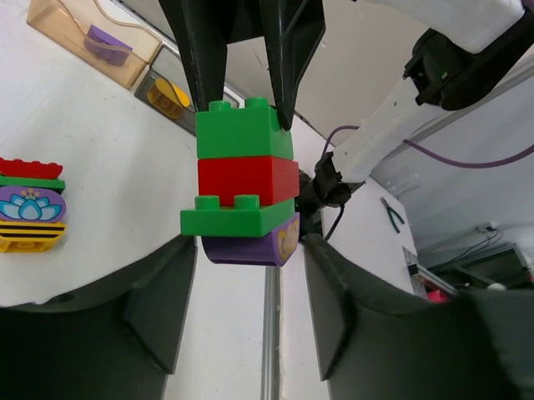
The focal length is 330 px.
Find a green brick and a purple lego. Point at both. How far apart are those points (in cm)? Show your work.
Green brick: pixel (249, 131), depth: about 12.6 cm
Purple lego: pixel (273, 249), depth: about 12.4 cm
Offset in the image plane: about 4.6 cm
Depth offset = 12.6 - 12.4 = 0.2 cm
Total distance = sqrt(offset in the image plane^2 + depth offset^2) = sqrt(4.6^2 + 0.2^2) = 4.6 cm
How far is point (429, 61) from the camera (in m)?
0.40
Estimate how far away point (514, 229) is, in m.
2.38
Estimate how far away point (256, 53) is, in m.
0.76
